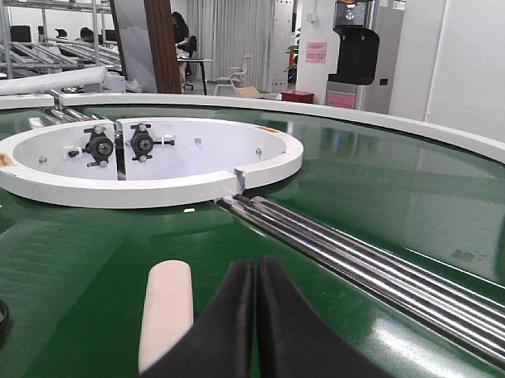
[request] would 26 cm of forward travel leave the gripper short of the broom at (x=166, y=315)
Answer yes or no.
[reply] No
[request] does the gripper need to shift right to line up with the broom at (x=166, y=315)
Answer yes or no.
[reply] No
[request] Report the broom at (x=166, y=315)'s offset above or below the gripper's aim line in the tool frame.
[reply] Down by 13.5 cm
